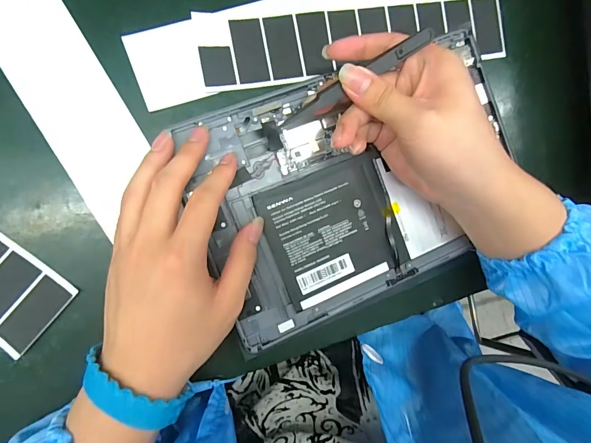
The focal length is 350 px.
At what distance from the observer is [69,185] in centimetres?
24.8

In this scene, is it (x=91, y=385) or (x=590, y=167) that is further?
(x=590, y=167)

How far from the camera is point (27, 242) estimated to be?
247mm

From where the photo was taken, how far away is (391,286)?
277 mm

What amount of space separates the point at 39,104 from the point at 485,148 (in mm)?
304

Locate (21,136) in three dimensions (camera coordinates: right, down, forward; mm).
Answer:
(-190, -59, 240)

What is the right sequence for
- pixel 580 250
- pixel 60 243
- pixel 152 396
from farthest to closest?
pixel 60 243 > pixel 580 250 > pixel 152 396

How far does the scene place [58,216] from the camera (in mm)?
250

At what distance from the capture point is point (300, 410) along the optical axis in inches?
10.86

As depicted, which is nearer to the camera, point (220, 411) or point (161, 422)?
point (161, 422)

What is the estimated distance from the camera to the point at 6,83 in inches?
9.24

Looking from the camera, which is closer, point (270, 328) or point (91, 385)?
point (91, 385)

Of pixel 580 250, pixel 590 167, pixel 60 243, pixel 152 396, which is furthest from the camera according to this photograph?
pixel 590 167

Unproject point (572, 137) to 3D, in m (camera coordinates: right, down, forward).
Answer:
(0.262, -0.080, 0.335)

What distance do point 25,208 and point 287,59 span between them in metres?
0.221

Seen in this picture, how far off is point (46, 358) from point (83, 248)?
3.16 inches

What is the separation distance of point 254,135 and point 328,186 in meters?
0.065

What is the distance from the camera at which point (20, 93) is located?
240mm

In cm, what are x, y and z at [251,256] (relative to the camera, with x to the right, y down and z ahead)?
(-3.0, 2.2, 23.9)

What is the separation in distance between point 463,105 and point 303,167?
11.0 cm

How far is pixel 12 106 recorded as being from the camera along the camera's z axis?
237 millimetres

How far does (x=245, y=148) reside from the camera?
0.249 metres

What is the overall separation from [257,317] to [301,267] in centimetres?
4.7
